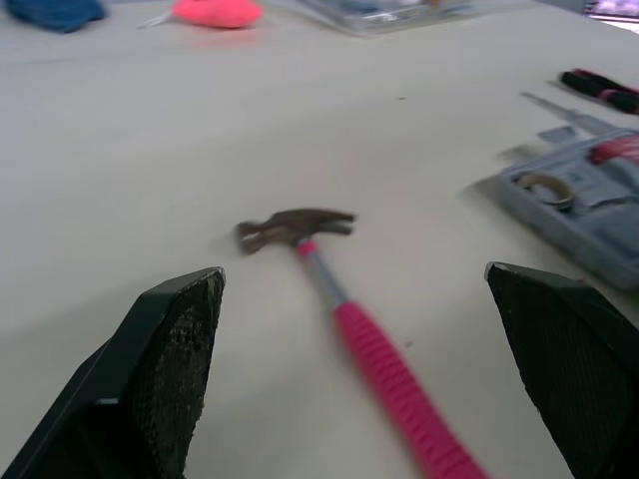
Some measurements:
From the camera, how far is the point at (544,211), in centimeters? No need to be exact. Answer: Around 27 cm.
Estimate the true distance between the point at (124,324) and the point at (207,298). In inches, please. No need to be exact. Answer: Best guess: 1 in.
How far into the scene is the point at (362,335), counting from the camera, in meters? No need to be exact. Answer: Depth: 0.18 m.
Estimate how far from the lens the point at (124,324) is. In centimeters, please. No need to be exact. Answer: The point at (124,324) sits about 7 cm away.
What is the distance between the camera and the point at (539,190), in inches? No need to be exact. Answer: I'd say 12 in.
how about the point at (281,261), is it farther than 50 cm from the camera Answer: No.
